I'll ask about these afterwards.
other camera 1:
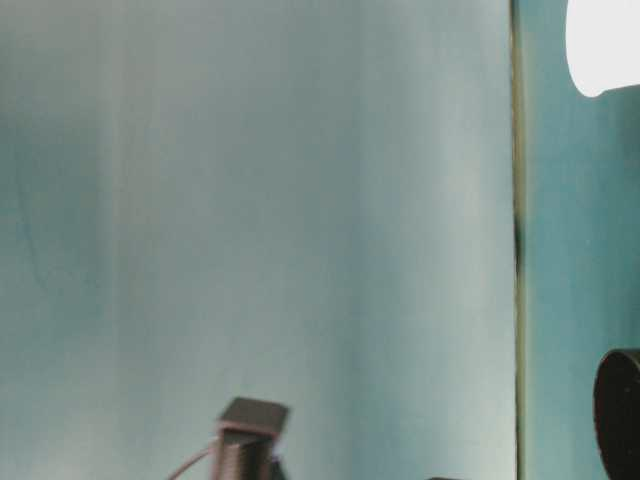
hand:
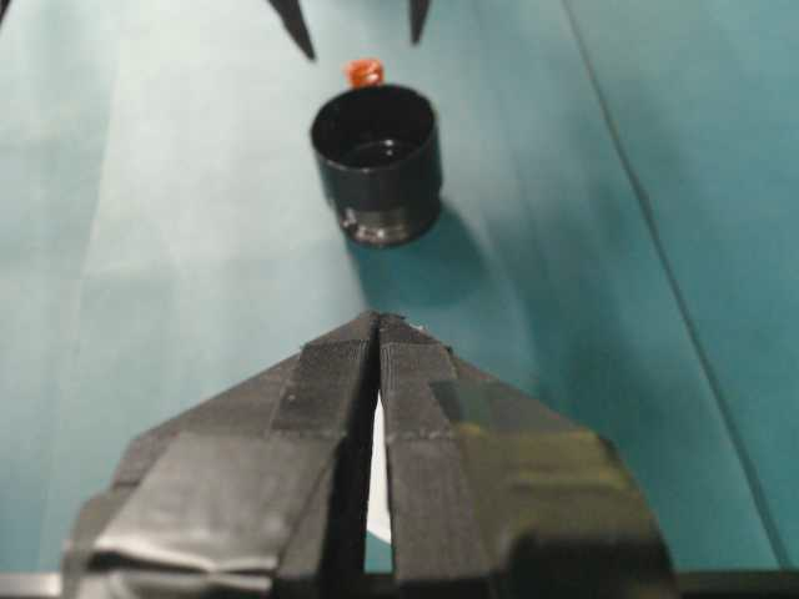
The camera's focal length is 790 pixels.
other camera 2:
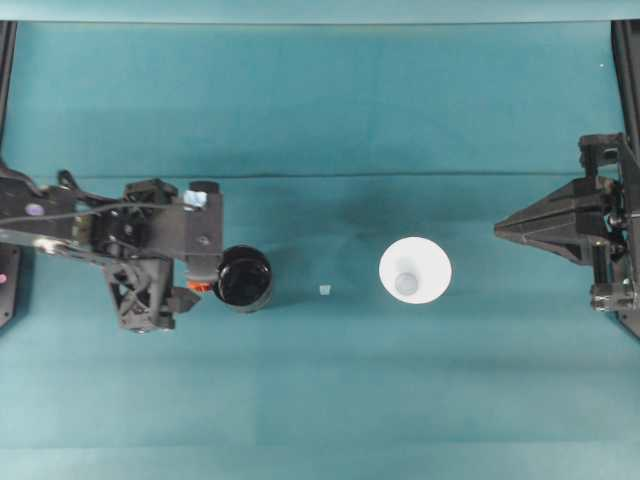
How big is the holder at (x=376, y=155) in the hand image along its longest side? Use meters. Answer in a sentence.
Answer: That's around 0.093 meters.
